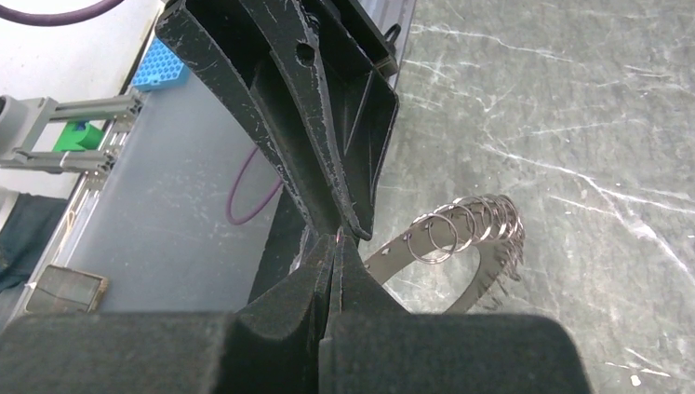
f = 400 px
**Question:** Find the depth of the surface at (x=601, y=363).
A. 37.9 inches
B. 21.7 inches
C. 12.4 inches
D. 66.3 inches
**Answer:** C

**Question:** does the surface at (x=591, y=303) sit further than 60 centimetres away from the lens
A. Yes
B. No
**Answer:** B

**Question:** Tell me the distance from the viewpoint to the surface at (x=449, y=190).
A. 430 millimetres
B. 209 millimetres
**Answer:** A

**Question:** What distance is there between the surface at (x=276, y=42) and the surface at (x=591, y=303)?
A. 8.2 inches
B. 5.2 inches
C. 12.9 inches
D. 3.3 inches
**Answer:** C

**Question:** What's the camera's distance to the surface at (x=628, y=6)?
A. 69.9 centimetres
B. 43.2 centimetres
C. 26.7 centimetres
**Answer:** B

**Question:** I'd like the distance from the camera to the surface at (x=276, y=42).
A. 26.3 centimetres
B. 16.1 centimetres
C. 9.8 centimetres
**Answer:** B

